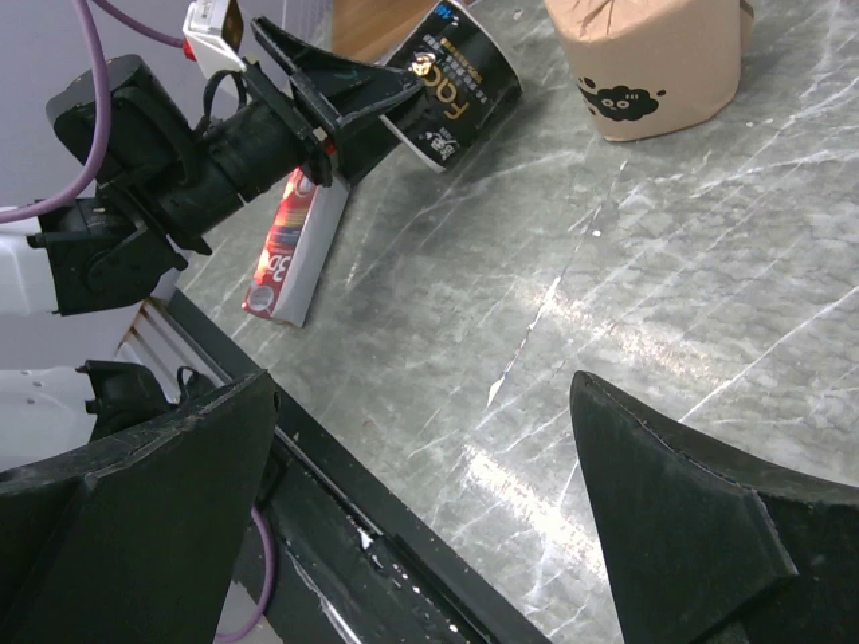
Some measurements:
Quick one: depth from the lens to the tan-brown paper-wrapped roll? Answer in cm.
31.9cm
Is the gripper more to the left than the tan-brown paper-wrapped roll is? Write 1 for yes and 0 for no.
1
